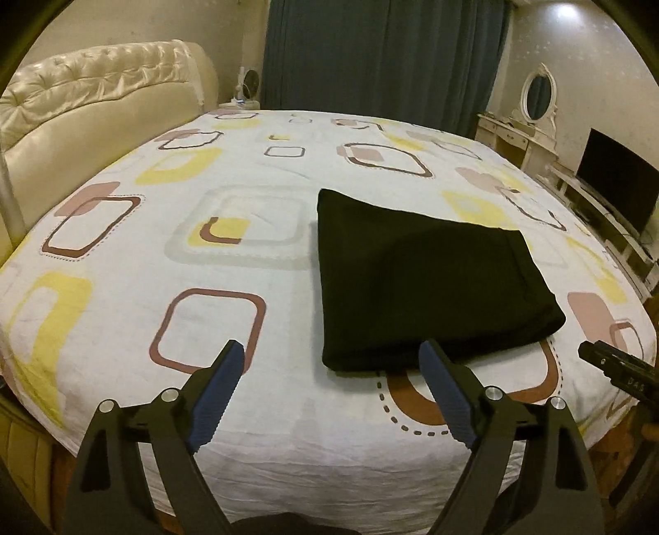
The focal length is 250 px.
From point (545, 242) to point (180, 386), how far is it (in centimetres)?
68.3

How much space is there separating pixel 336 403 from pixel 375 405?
0.03 m

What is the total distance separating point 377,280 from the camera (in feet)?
0.71

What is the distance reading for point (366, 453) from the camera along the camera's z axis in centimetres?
14.7

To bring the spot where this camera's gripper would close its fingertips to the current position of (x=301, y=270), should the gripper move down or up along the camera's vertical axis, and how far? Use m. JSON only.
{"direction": "up", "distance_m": 0.041}

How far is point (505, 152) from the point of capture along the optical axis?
190.3cm

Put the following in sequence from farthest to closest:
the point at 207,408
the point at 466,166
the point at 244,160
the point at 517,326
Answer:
the point at 466,166, the point at 244,160, the point at 517,326, the point at 207,408

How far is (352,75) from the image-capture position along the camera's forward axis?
6.748ft

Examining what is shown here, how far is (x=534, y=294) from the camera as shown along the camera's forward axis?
226mm

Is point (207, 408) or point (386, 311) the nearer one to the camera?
point (207, 408)

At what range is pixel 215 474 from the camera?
0.397ft

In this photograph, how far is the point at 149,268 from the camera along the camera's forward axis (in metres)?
0.26

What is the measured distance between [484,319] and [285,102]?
292.5cm

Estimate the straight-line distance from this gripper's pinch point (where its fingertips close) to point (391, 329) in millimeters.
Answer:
68

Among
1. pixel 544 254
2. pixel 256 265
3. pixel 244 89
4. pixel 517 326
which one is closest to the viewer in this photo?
pixel 517 326

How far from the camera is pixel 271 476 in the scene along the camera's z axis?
129mm

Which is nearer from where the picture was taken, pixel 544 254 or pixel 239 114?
pixel 544 254

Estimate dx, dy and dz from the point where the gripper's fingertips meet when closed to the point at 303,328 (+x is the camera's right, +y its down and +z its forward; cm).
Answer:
(-2.6, 1.3, 9.4)

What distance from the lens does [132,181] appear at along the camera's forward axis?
45.3 centimetres

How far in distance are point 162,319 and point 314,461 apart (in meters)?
0.19

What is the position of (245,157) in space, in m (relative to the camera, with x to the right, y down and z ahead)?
(-0.218, -0.298, 0.563)

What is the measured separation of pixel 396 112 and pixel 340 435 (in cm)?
300.2

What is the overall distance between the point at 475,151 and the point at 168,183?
1331mm

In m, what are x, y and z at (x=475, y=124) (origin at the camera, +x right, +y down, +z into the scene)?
(1.767, -1.852, 2.323)

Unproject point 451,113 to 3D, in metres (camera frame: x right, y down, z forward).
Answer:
(1.420, -1.922, 2.289)

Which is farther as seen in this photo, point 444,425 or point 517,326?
point 517,326

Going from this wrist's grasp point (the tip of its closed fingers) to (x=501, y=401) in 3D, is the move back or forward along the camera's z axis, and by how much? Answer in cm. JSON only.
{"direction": "back", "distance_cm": 6.8}
